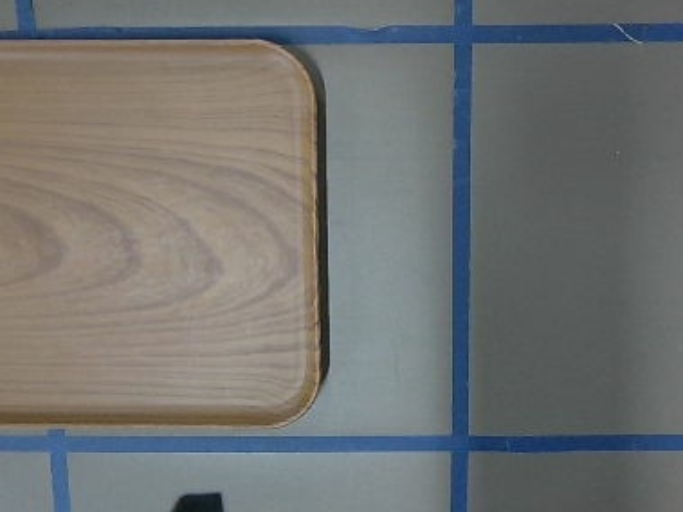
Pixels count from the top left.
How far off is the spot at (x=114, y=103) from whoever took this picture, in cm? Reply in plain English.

The distance from the camera to the spot at (x=114, y=103) is 47.6 centimeters.

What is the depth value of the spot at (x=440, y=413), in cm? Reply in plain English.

In this image, the depth of the spot at (x=440, y=413) is roughly 49.9 centimeters.

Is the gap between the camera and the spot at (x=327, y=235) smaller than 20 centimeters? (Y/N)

N.

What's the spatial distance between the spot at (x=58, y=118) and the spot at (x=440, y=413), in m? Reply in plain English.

The real-world distance between the spot at (x=58, y=118) and the spot at (x=440, y=413) is approximately 0.277 meters.

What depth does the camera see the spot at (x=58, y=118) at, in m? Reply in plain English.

The z-distance from the camera to the spot at (x=58, y=118) is 0.480 meters.

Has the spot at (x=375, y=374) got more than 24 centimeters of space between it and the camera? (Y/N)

Y.

